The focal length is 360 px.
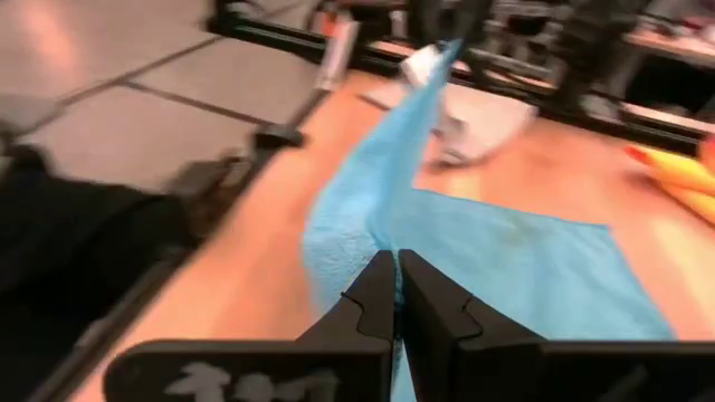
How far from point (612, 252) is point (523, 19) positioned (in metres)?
0.24

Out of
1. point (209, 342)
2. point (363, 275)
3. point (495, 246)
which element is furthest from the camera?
point (495, 246)

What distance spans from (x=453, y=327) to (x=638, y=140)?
2.191 feet

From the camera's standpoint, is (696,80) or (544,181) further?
(696,80)

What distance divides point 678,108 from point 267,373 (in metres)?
2.77

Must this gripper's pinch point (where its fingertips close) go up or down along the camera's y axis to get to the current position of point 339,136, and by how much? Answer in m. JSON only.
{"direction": "up", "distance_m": 0.099}

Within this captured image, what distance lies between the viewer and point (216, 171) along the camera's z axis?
275 mm

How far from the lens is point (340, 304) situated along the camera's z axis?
71 mm

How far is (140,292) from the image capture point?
245mm

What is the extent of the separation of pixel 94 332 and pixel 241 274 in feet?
0.31

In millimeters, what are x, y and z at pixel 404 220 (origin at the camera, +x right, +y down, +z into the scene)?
(43, 16, 341)

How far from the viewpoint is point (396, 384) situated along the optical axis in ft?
0.73

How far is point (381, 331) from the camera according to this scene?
6.1 cm

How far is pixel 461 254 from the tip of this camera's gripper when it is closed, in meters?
0.23

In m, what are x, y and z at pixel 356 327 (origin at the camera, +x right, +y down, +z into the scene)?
(0.000, 0.021, 0.062)

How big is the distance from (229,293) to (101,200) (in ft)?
1.25

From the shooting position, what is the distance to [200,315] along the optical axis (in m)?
0.24

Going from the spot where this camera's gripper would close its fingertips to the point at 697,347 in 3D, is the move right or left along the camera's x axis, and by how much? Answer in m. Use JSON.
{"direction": "right", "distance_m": 0.022}

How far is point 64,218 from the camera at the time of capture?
47.7 centimetres

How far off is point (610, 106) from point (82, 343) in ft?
2.38

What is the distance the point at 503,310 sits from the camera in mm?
280

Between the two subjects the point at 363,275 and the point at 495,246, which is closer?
the point at 363,275

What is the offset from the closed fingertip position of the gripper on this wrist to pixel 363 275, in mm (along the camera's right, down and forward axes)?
(-10, -1, -23)

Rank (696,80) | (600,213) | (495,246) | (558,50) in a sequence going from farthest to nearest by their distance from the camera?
(696,80) > (558,50) > (600,213) > (495,246)

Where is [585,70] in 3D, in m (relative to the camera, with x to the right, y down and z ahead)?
(0.339, -0.198, 0.537)

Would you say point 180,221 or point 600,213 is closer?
point 180,221

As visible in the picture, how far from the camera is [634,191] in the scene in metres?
0.45
